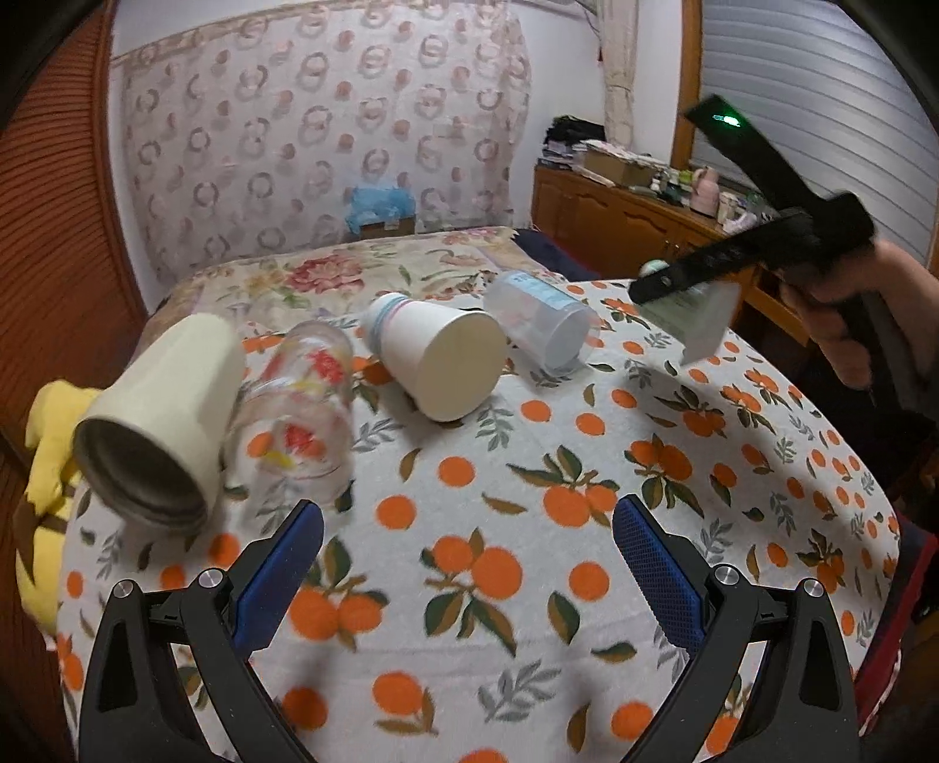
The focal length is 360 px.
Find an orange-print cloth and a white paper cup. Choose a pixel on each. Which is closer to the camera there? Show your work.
Orange-print cloth: at (470, 605), depth ≈ 14.5 cm
White paper cup: at (441, 353), depth ≈ 19.5 cm
Compare the depths: 14.5 < 19.5
Closer to the camera: orange-print cloth
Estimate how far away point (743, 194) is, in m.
1.154
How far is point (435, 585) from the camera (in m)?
0.152
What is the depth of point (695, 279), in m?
0.161
